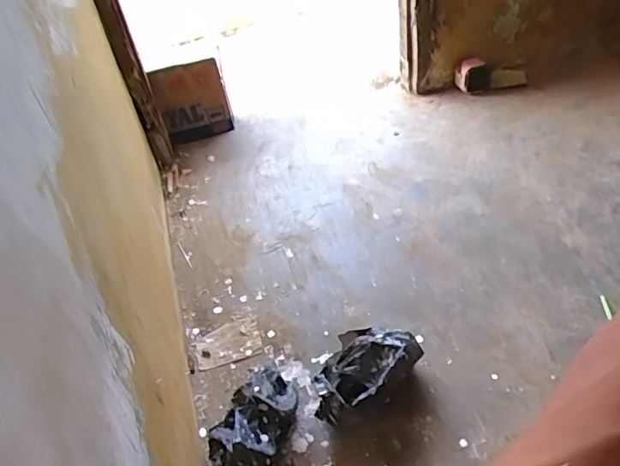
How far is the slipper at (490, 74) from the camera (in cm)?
163.9
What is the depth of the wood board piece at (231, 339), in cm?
101.8
